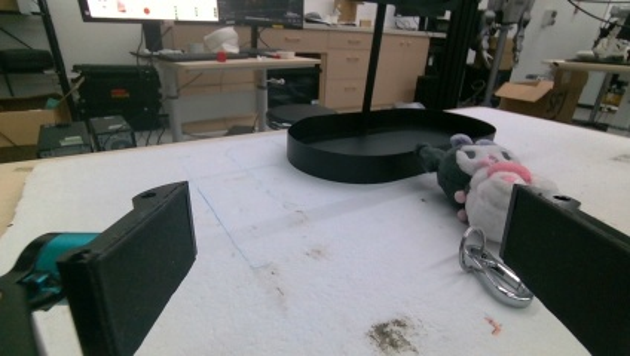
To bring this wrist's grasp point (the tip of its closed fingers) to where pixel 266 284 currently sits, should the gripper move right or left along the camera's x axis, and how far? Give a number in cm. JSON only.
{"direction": "left", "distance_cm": 3.7}

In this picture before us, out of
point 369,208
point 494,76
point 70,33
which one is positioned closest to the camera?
point 369,208

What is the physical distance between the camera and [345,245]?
0.732 feet

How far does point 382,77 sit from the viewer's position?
3.148 metres

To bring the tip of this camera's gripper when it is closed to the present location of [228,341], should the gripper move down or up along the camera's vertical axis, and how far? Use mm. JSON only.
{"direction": "down", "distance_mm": 69}

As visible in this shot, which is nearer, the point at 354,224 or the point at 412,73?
the point at 354,224

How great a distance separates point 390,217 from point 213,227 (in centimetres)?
13.7

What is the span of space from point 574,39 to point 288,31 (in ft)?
10.757

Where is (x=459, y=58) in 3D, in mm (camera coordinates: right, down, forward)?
(688, -569, 1526)

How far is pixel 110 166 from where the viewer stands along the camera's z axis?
1.067ft

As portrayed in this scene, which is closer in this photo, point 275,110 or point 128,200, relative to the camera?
point 128,200

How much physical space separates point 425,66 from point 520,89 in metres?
1.472

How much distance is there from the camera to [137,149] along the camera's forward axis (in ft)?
1.232

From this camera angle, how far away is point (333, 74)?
2878mm

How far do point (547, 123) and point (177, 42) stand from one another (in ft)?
7.556

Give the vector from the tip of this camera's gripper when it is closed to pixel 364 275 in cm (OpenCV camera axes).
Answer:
(2.1, 5.2, 8.2)

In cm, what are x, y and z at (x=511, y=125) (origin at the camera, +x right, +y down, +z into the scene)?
(34.9, -9.3, 56.9)

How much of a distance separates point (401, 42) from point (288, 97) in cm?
125.1

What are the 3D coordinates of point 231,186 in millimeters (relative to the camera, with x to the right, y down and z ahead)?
(-78, 8, 298)

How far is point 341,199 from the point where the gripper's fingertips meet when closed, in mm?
171

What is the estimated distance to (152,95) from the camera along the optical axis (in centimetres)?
242.6

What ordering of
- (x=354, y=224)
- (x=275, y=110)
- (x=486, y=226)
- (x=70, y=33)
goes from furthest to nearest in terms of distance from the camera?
(x=70, y=33) > (x=275, y=110) > (x=354, y=224) > (x=486, y=226)

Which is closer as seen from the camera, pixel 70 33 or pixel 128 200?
pixel 128 200

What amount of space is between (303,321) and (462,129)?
424mm

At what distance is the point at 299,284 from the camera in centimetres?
18.6

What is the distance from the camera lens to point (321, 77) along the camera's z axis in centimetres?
287.9

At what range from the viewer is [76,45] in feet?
8.008
